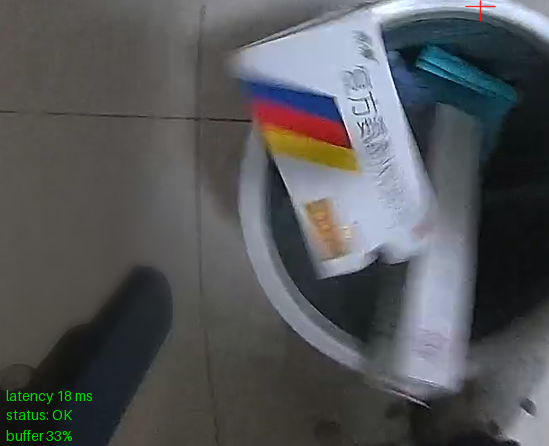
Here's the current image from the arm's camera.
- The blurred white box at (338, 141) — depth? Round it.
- 27 centimetres.
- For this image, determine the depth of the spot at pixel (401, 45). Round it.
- Roughly 32 centimetres.
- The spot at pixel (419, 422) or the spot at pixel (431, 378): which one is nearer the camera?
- The spot at pixel (431, 378) is closer.
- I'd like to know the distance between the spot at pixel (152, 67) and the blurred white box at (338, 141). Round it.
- I get 33 centimetres.
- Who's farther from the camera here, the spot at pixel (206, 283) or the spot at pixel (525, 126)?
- That's the spot at pixel (206, 283).
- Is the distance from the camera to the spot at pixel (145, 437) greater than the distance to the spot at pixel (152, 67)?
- Yes
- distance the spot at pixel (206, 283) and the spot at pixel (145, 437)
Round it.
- Looks like 29 centimetres.
